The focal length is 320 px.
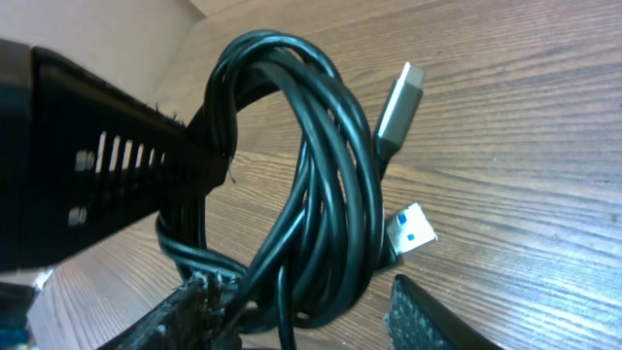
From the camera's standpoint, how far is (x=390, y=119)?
0.105 meters

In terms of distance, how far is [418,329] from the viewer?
0.235 ft

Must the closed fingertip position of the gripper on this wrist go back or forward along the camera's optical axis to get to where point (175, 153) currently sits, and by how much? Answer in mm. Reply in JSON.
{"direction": "forward", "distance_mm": 35}

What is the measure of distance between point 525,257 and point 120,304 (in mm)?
524

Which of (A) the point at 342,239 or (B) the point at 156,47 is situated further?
(B) the point at 156,47

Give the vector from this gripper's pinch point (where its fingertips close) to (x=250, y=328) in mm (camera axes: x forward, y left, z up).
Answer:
(15, 20, -19)

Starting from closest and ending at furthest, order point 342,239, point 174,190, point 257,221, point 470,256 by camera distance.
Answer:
1. point 342,239
2. point 174,190
3. point 470,256
4. point 257,221

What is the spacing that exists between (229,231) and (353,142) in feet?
1.112

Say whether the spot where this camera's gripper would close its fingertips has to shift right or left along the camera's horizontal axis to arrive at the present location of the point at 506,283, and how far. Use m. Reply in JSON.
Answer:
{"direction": "right", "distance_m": 0.133}

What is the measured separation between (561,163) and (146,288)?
0.505 metres

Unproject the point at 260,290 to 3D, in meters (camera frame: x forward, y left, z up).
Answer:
(0.102, 0.015, -0.038)

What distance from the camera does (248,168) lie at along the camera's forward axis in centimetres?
43.3

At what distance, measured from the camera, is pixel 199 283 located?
3.24 inches

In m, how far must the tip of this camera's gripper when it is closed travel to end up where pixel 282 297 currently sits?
0.010

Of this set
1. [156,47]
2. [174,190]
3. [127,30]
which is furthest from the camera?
[156,47]

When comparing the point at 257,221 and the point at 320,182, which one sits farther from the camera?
the point at 257,221

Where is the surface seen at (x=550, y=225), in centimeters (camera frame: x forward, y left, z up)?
(20.9, -16.2, -3.5)

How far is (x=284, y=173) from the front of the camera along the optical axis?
0.386 m

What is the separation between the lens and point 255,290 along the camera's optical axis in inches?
4.00

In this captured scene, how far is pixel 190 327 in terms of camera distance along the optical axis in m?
0.071

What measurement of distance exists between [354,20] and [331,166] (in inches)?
16.24

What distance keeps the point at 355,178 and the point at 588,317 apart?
194mm

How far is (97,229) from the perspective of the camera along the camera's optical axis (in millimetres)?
114

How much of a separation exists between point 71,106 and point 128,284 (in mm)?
488

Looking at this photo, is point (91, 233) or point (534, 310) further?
point (534, 310)

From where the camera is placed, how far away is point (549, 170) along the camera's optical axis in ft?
0.733

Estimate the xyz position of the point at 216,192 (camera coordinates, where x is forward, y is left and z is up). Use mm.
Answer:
(452, 132, -28)
